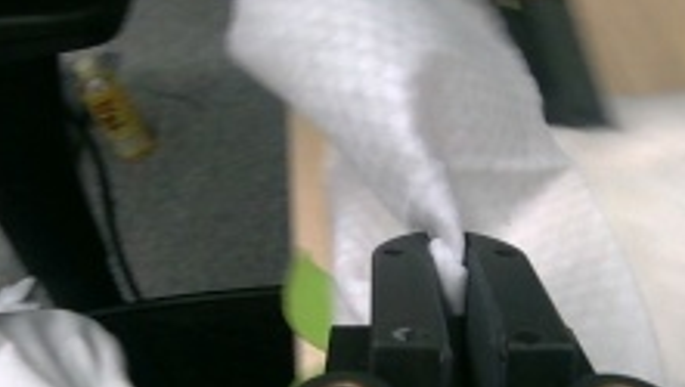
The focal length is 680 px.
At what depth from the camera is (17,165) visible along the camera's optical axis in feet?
1.367

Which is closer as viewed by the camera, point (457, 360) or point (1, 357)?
point (457, 360)

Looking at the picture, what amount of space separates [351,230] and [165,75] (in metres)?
1.339

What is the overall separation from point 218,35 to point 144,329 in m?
1.131

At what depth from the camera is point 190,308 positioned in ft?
1.408

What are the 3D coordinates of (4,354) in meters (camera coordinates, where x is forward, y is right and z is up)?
(0.323, -0.161, -0.077)

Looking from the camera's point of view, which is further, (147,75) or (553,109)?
(147,75)

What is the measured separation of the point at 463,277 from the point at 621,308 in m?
0.036

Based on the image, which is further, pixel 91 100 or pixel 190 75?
pixel 190 75

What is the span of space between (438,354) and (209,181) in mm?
1147

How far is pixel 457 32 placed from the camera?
108 millimetres

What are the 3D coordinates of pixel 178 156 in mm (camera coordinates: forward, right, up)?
(1244, -296, 65)

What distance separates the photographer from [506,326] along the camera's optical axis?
75mm

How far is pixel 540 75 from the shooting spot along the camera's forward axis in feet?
0.499

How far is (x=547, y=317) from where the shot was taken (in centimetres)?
7.7

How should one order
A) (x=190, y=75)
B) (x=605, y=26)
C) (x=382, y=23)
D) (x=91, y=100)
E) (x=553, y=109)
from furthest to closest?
(x=190, y=75) > (x=91, y=100) > (x=605, y=26) > (x=553, y=109) > (x=382, y=23)

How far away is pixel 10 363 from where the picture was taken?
12.56 inches

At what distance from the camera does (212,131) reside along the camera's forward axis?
1.265 m

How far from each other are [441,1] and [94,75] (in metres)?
1.116

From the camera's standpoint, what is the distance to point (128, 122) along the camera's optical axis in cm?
119.3

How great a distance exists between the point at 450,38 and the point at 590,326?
0.178 ft

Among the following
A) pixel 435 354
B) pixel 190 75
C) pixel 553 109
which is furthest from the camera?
pixel 190 75

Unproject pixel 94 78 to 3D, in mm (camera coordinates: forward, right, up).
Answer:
(1134, -403, 186)
